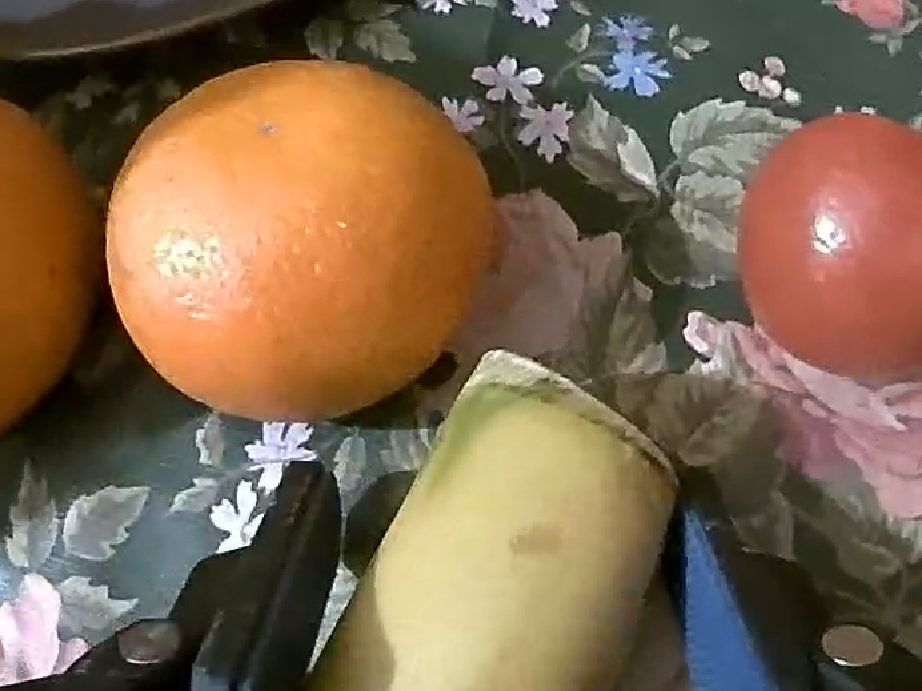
Query: In image coordinates where x increases rightward, what sign, negative or positive, does the horizontal displacement from the large orange at column 299, row 220 to the red tomato at column 861, row 227 have?
Result: Positive.
Query: Which side of the frame, right or left, would you cut away to lose the large orange at column 299, row 220 while keeping the red tomato at column 861, row 227?
Result: Left.
